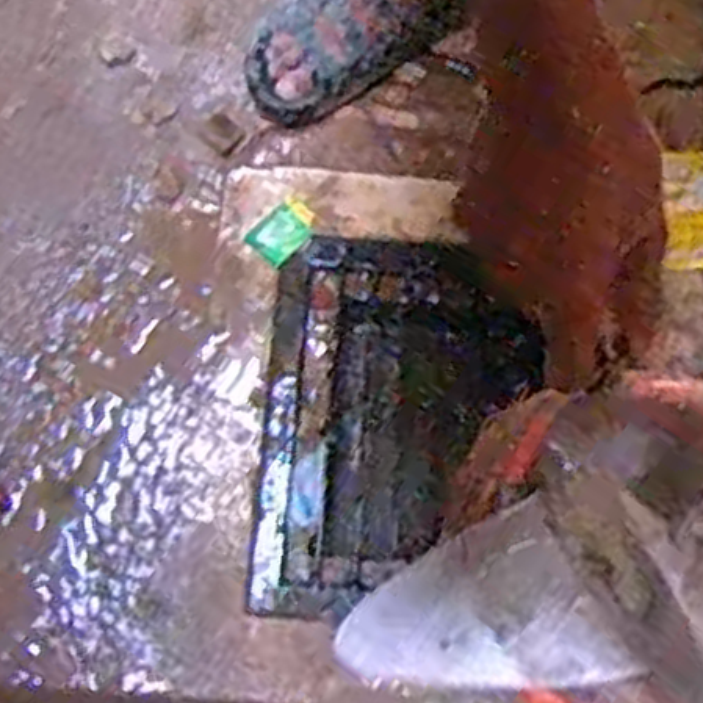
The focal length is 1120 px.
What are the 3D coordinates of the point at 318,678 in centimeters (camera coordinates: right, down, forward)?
(-2.8, 27.7, 99.3)

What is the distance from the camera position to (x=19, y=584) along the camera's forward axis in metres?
0.996

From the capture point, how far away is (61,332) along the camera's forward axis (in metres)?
1.026

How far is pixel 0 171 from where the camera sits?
1.039 meters

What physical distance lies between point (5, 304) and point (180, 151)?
21.4 centimetres

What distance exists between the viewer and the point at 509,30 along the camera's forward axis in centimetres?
105.7

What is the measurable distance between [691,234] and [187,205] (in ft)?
1.540

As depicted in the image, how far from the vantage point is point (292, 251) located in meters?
1.055

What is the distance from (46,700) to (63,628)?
57 millimetres

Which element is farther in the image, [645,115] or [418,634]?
[645,115]

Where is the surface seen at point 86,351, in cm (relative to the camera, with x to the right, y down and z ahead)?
(-23.9, -0.1, 102.5)

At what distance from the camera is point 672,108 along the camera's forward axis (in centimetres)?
103.6

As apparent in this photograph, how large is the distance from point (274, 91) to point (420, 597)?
60.6 cm

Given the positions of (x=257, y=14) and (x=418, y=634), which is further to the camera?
(x=257, y=14)

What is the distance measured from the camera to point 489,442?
1068mm

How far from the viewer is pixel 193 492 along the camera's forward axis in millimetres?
1023

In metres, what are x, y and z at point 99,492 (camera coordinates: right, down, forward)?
(-0.222, 0.122, 1.014)

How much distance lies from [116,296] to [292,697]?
0.382 m

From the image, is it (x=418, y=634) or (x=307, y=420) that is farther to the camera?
(x=307, y=420)

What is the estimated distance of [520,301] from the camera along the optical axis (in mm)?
1082

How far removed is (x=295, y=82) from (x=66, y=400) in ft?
1.167
